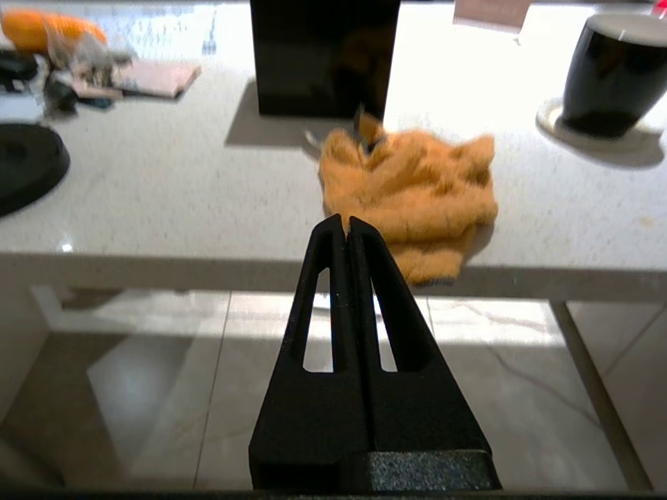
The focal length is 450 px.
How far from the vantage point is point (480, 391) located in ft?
3.801

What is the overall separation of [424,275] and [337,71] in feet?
0.761

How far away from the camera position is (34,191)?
12.63 inches

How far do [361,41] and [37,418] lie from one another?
117.8 cm

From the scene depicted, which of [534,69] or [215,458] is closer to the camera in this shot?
[534,69]

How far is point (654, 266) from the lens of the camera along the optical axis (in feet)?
1.080

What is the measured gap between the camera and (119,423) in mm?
1073

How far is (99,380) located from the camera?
3.675 feet

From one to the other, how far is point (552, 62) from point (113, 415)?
3.800ft

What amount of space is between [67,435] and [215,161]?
3.281ft

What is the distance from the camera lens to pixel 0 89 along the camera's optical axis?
44.4 cm

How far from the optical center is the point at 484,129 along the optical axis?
0.457m

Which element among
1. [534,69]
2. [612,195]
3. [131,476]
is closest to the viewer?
[612,195]

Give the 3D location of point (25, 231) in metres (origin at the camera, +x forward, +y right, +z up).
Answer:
(0.298, -0.212, 0.013)

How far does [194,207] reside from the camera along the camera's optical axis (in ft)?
1.108

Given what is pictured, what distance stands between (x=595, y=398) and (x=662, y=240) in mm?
979

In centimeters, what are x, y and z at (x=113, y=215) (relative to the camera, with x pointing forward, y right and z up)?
(32.2, -16.1, 2.5)

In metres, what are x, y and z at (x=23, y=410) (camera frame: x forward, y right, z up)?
(1.083, -0.780, -0.404)

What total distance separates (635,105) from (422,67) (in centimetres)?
23.2

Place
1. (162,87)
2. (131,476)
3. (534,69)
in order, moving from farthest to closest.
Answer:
(131,476)
(534,69)
(162,87)

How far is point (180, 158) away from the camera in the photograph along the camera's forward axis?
387mm

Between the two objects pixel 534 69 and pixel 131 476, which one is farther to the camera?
pixel 131 476

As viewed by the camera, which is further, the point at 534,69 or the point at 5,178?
the point at 534,69
